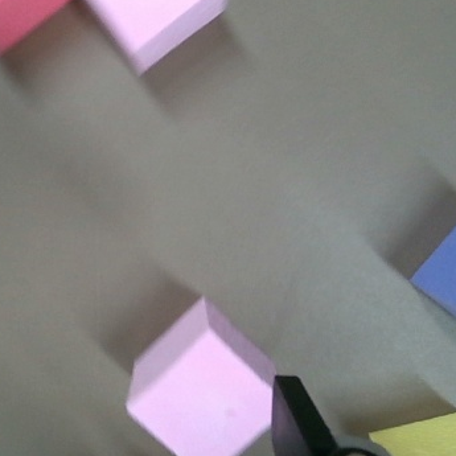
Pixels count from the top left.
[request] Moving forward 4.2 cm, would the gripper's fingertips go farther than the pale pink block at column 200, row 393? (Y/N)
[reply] N
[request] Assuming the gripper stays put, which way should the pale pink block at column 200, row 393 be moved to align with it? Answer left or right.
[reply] left
